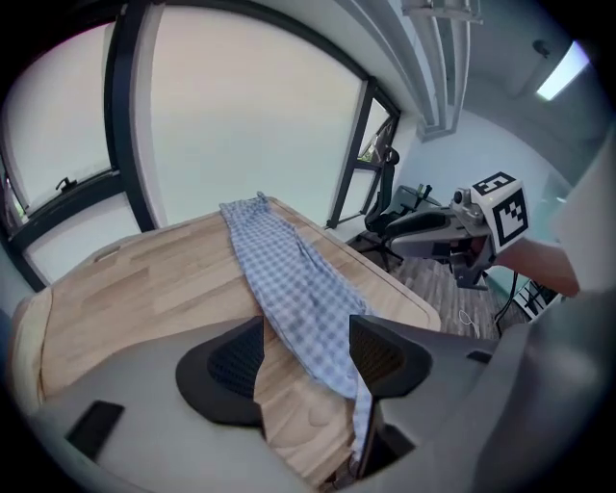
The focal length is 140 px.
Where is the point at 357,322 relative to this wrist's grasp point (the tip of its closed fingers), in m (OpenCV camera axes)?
(0.021, -0.007, -0.030)

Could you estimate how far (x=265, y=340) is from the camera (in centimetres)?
21.0

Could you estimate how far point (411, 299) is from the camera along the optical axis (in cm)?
32.3

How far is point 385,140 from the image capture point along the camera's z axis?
1.707 meters

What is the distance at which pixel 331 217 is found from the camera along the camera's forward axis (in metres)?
1.779

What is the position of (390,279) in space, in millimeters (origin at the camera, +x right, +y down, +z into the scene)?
(224, 94, 369)

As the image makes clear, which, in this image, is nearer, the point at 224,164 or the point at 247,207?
the point at 247,207

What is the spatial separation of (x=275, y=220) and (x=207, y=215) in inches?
10.27

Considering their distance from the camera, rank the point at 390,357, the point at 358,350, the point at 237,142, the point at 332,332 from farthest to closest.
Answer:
1. the point at 237,142
2. the point at 332,332
3. the point at 358,350
4. the point at 390,357

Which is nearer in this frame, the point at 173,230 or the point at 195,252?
the point at 195,252

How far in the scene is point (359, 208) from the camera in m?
2.320

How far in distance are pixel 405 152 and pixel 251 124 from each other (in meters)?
2.039

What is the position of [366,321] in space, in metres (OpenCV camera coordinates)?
(0.033, 0.044, 0.076)

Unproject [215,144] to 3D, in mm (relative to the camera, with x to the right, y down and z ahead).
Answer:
(-506, -542, 607)

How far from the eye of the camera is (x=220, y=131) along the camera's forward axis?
58.4 centimetres

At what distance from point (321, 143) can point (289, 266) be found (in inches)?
47.03

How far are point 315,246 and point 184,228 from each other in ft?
1.419

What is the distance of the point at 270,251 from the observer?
1.209 ft

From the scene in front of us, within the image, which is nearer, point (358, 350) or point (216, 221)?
point (358, 350)

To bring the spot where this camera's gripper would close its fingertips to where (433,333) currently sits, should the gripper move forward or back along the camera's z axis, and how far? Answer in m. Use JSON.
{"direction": "back", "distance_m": 0.063}

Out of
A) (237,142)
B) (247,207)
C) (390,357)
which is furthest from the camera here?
(237,142)

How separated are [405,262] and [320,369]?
6.366 ft

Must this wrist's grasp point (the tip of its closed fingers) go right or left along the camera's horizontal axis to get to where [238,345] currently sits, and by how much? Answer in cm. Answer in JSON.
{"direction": "left", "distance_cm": 4.3}

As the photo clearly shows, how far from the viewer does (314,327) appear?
0.235 meters

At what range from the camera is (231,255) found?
0.344 m

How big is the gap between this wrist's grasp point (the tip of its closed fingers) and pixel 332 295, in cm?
19.4

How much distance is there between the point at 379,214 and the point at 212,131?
1.440 m
